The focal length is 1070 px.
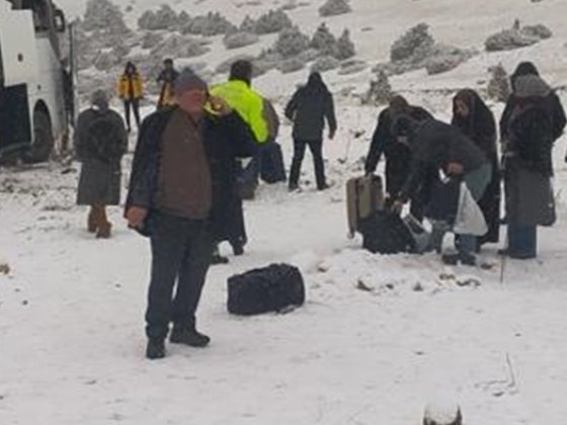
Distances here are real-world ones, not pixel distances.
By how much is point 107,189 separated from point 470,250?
13.1 ft

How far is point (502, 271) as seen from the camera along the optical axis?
397 inches

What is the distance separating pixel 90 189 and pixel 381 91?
1607cm

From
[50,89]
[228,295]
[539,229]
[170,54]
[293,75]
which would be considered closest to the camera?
[228,295]

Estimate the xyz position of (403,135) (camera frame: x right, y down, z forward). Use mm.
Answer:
(1155, -755, 10669)

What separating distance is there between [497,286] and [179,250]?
12.0ft

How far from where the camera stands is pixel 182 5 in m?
59.9

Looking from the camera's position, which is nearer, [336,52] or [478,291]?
[478,291]

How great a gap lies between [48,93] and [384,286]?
450 inches

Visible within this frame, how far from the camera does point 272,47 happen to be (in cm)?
3914

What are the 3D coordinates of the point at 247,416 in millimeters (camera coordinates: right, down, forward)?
(-214, 1207, 6372)

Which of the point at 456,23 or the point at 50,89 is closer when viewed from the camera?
the point at 50,89

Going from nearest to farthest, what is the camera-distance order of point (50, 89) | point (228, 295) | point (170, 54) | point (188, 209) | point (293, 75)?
point (188, 209), point (228, 295), point (50, 89), point (293, 75), point (170, 54)

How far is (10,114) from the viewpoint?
1761 centimetres

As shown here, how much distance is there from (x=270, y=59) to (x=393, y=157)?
26.7 m

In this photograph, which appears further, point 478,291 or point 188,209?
point 478,291

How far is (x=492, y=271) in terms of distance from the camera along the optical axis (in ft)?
34.1

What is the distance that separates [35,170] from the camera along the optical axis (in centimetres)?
1827

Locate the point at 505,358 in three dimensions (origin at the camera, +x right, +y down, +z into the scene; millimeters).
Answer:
(1529, 1017, 7718)

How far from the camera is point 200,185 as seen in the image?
7.10m

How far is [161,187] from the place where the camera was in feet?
23.1

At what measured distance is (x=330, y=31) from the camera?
1675 inches

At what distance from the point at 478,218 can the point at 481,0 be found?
39523 millimetres
